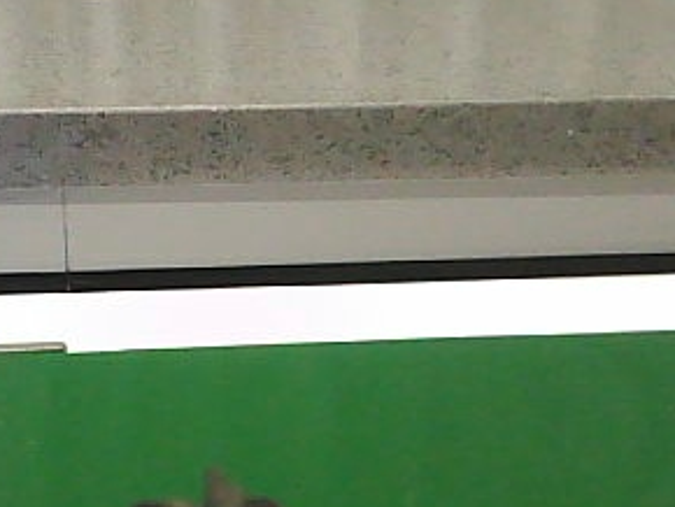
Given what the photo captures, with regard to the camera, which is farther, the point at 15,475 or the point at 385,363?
the point at 385,363

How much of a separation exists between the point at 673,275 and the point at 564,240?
0.06 meters

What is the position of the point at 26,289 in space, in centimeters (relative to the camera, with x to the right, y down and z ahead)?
(-16.1, 1.8, 57.8)

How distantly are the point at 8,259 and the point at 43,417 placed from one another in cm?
24.9

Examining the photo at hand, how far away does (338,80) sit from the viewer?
0.59m

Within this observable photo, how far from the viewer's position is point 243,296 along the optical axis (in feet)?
1.89

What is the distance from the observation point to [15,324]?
1.765 ft

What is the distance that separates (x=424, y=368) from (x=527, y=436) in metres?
0.05

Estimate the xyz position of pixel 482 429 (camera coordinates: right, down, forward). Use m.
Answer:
(0.043, 0.053, 0.347)

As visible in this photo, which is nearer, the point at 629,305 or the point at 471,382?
the point at 471,382

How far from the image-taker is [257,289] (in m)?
0.58

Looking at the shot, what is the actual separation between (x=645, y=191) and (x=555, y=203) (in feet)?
0.15

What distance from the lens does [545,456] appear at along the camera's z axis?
33.5cm

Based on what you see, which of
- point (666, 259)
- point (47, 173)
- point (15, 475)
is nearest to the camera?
point (15, 475)

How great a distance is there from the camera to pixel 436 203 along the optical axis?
23.48 inches

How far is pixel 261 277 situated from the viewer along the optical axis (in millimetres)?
596

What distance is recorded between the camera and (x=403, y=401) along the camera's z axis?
1.174 feet

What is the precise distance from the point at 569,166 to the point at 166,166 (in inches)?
7.77

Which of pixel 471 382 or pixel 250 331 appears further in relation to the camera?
pixel 250 331

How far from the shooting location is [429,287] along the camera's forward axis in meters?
0.59

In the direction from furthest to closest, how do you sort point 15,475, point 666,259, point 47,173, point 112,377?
point 666,259
point 47,173
point 112,377
point 15,475

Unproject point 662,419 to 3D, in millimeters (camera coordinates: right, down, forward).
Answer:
(96, 50, 356)

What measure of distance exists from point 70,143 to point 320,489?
0.28 m
